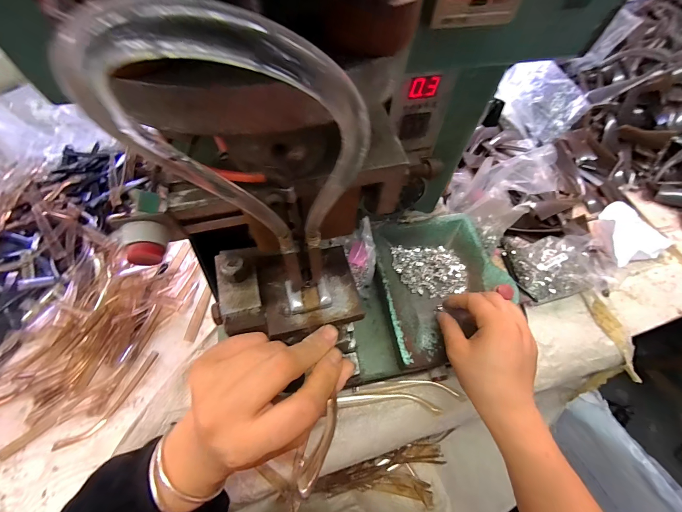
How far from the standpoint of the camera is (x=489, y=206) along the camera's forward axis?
17.85 inches

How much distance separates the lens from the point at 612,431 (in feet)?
1.92

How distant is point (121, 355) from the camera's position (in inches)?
15.37

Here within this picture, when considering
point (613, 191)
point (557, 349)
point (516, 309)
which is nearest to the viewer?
point (516, 309)

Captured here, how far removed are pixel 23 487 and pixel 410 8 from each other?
21.48 inches

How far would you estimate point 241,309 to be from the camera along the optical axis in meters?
0.23

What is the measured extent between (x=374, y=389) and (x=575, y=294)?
1.150 feet

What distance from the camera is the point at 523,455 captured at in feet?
0.83

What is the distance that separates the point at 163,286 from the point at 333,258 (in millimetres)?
299

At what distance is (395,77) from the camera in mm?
134

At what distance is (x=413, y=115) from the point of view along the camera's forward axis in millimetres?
269

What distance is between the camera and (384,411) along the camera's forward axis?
0.37 metres

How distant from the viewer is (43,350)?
389 mm

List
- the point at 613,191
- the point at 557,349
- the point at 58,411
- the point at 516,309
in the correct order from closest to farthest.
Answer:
the point at 516,309 < the point at 58,411 < the point at 557,349 < the point at 613,191

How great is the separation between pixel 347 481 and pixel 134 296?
39.5 centimetres

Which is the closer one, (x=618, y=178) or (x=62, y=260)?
(x=62, y=260)

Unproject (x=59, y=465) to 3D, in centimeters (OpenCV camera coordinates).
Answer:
(-31.4, 23.4, 33.8)

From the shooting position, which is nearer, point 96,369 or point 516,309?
point 516,309

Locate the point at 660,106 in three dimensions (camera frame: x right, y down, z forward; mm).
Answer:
(661, -309, 626)

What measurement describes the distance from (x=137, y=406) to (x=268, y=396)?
31.1 centimetres

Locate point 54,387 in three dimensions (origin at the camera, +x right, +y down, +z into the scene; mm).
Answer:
(-349, 161, 369)

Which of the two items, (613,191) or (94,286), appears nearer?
(94,286)

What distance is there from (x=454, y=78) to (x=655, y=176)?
2.276ft
